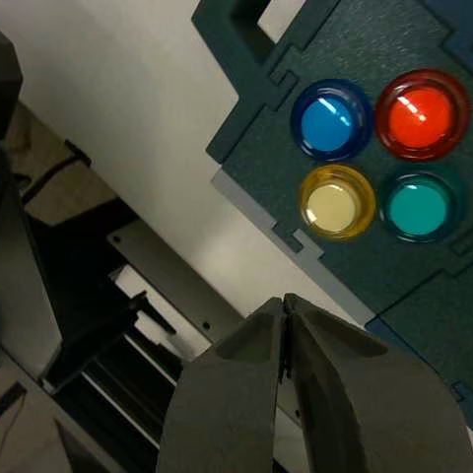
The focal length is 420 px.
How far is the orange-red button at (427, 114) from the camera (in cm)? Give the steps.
Physical span ~ 3.2 cm
Edges: (375, 114), (469, 114)
Span in pixels = 469 - 375 = 94 px
Distance from the camera = focal length * physical span / span in pixels = 420 * 3.2 / 94 = 14.3 cm
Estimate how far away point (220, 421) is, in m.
0.07
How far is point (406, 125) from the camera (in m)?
0.15
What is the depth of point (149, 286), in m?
0.49
